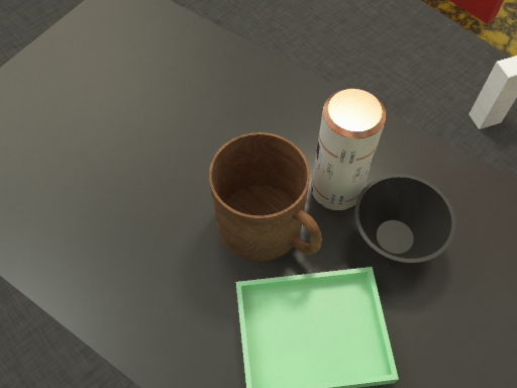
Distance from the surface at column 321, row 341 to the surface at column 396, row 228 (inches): 5 in
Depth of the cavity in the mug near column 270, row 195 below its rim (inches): 3 in
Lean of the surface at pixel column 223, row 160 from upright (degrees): 1°
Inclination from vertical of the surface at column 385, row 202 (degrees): 30°
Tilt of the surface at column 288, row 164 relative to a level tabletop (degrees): 89°
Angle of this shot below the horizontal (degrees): 60°
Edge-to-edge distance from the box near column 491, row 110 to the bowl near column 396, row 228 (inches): 5 in
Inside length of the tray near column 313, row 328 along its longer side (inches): 5 in
